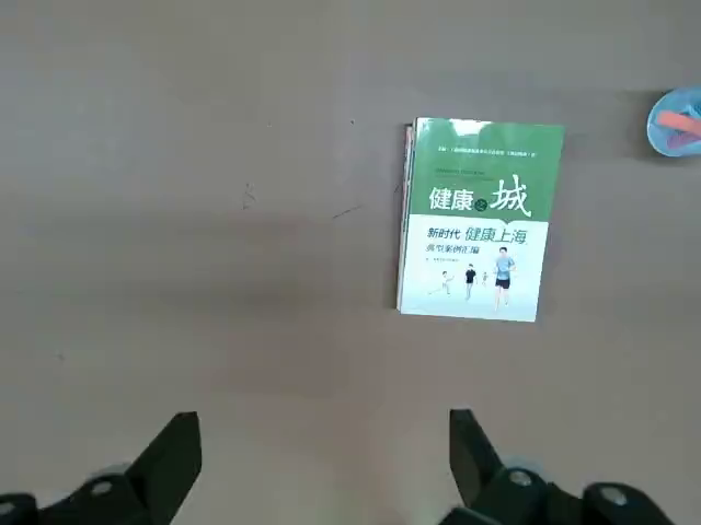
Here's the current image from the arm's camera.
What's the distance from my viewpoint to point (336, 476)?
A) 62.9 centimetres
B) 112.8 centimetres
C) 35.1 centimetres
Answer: A
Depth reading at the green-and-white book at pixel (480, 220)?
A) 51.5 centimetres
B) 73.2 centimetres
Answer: A
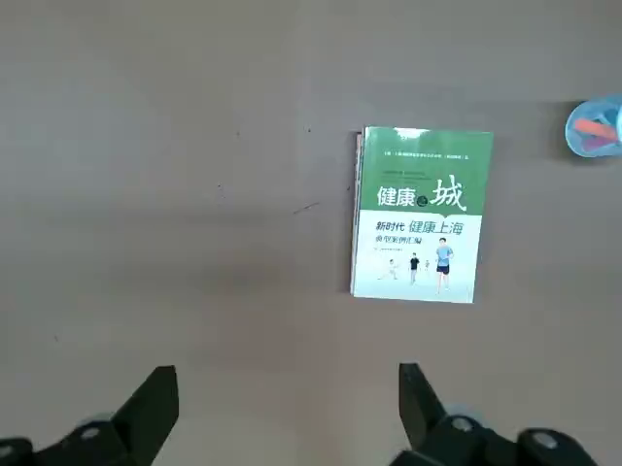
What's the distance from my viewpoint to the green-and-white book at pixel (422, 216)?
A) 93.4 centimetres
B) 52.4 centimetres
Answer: B
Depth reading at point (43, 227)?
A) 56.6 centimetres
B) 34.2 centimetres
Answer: A
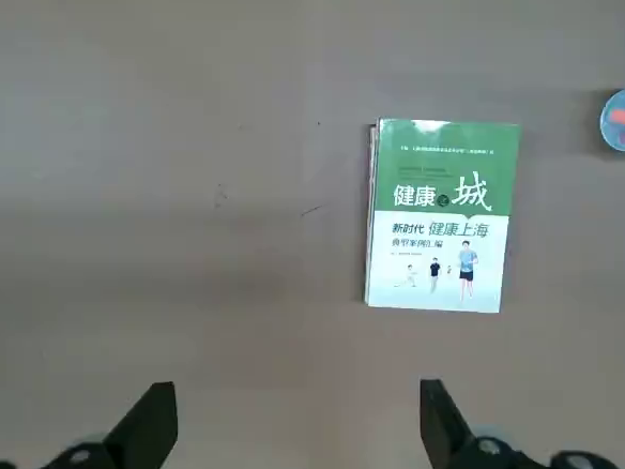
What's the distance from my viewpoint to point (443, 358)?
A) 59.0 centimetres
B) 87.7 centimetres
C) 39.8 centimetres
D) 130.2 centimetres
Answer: A
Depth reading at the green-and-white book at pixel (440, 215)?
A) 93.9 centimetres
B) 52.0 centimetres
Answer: B
